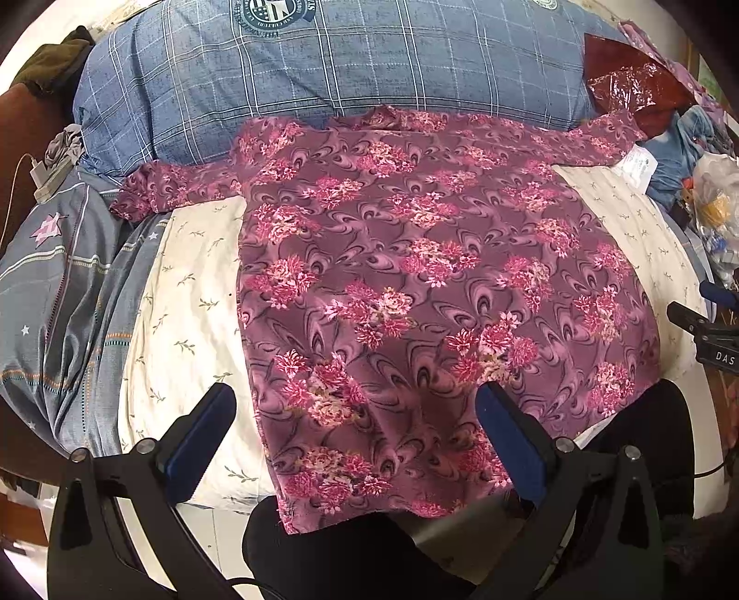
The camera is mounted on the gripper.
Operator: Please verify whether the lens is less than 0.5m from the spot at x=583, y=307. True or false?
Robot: true
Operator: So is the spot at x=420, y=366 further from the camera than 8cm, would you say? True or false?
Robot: true
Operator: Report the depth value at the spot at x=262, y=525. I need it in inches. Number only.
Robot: 6.4
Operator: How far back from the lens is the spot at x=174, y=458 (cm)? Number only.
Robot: 5.8
